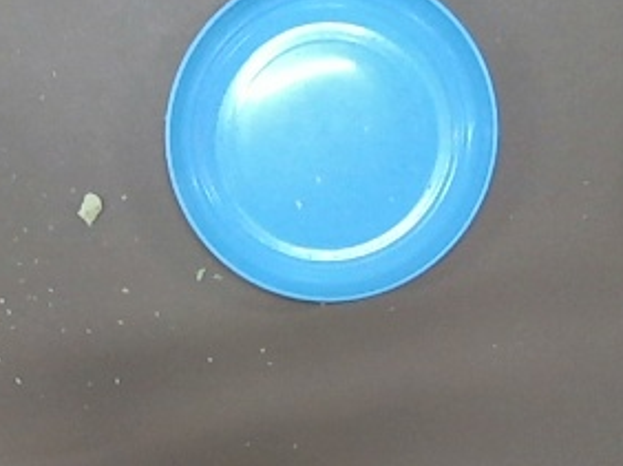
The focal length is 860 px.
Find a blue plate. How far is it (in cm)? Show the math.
Pixel: (334, 109)
Opposite edges: (212, 252), (451, 13)
Span in the image = √((451 - 212)² + (252 - 13)²) = 338 px
Real span ≈ 19.8 cm
Distance = focal length · real span / span in the image = 860 · 19.8 / 338 = 50.4 cm
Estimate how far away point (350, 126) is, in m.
0.522
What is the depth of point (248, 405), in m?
0.563
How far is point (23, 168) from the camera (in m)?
0.536
